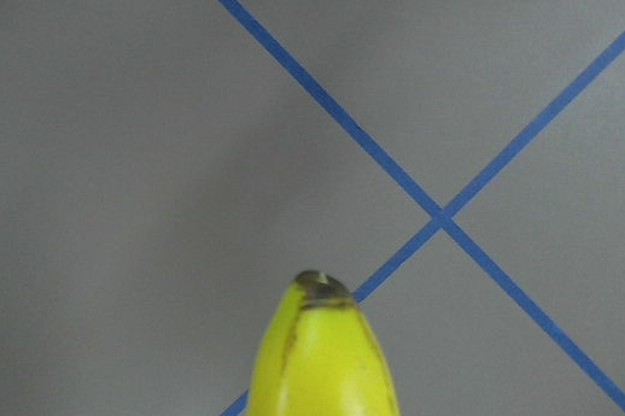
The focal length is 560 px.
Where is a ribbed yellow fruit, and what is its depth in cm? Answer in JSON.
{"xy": [322, 412], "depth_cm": 13.2}
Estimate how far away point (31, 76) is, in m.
0.435
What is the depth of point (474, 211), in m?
0.429
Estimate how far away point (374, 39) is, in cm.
41.7
